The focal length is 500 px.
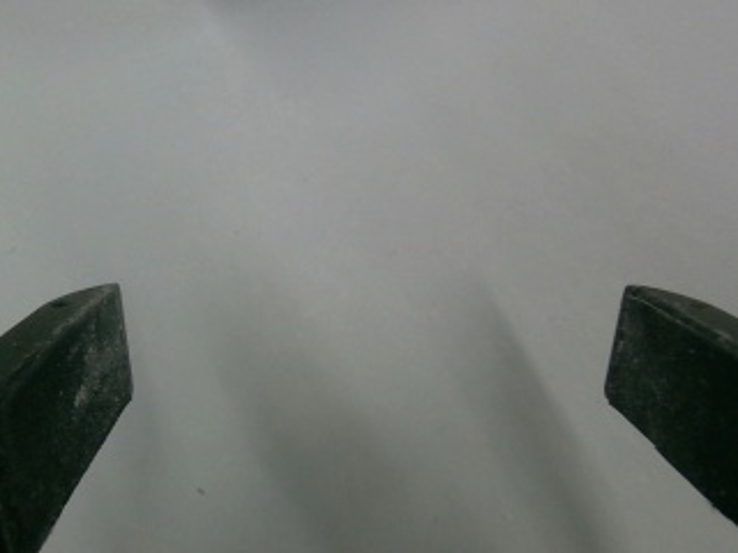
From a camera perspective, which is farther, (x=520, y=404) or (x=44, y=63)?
(x=44, y=63)

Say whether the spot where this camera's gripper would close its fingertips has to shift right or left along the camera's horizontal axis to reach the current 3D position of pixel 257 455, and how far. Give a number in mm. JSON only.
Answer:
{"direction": "left", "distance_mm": 25}

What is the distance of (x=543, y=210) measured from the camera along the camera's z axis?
0.135 m

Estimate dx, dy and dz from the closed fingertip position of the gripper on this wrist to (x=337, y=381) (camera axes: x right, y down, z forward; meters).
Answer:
(-0.007, 0.019, 0.007)

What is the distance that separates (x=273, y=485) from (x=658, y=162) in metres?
0.130

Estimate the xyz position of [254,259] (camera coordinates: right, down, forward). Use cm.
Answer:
(-3.0, -0.4, 12.7)

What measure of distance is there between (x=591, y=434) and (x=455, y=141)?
0.081m

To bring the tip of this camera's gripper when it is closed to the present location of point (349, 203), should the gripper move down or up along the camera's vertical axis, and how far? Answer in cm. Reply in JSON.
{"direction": "up", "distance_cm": 2.6}

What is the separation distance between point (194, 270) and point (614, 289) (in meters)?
0.106

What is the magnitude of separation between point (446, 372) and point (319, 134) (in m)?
0.072

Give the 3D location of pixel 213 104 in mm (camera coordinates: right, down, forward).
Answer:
(-45, -49, 139)

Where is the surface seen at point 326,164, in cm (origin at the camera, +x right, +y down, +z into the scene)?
(-1.2, -3.0, 13.6)

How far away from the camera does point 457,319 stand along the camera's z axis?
126 millimetres

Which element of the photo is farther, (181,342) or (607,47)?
(607,47)

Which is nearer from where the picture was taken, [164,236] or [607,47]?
[164,236]

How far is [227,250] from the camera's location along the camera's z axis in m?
0.127

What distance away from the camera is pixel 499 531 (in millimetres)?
113

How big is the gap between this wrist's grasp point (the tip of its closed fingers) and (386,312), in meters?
0.014

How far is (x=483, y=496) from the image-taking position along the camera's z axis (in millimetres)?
114

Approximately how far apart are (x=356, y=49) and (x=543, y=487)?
0.126 meters

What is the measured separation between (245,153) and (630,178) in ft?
0.341

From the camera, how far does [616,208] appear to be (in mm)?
137

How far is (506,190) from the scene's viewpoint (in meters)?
0.136

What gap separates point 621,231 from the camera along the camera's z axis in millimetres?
135

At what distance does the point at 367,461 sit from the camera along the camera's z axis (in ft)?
0.377
